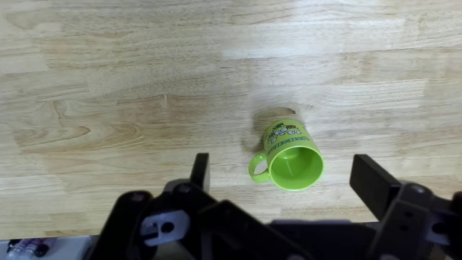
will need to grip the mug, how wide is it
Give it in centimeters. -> 9.4 cm
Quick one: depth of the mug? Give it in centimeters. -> 46.0 cm
